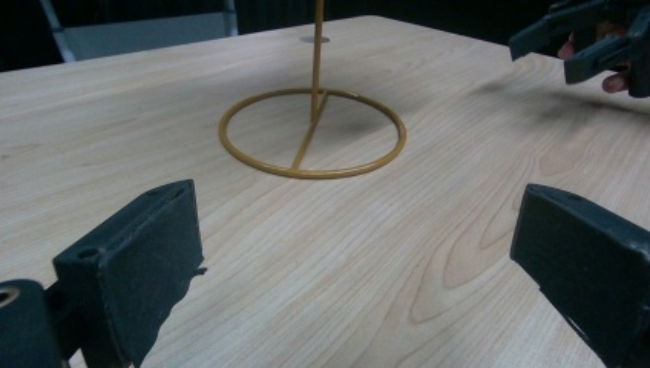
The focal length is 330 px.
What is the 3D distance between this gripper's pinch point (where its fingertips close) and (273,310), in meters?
0.071

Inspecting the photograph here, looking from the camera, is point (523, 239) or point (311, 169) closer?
point (523, 239)

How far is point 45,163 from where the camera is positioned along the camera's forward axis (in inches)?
9.26

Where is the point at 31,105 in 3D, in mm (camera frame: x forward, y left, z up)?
(307, 273, 74)

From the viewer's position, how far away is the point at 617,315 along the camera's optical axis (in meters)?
0.064

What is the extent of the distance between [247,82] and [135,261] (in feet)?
1.121

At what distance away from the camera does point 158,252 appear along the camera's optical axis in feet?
0.233

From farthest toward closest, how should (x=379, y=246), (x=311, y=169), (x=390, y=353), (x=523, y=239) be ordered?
1. (x=311, y=169)
2. (x=379, y=246)
3. (x=390, y=353)
4. (x=523, y=239)

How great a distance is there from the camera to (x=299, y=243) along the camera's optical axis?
185 millimetres

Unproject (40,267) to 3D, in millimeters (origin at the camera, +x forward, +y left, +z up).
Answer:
(165, 142, -41)

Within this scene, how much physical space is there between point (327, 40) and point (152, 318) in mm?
534

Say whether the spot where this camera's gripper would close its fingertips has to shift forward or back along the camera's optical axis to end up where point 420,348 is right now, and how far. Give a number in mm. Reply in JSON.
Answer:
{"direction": "forward", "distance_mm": 27}

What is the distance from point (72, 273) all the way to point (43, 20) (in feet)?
6.374

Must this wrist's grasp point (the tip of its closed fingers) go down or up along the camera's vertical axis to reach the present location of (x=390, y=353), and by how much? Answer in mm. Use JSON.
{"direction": "down", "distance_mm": 63}

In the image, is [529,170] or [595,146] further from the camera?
[595,146]

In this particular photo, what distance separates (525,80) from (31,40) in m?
2.026

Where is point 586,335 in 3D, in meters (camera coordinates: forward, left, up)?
(0.071, -0.056, -0.032)

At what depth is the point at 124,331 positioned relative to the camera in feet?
0.198

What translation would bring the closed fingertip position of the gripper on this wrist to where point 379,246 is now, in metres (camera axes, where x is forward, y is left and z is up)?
(0.073, -0.021, -0.027)

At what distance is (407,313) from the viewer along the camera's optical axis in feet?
0.501

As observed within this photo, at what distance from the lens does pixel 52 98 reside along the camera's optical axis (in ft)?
1.047

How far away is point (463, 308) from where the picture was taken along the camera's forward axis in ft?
0.512

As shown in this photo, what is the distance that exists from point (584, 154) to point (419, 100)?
0.511ft

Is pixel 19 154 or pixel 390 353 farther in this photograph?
pixel 19 154

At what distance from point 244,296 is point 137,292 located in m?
0.098

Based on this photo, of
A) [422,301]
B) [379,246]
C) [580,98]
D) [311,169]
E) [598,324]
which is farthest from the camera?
[580,98]

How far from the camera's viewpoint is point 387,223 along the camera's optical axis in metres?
0.201
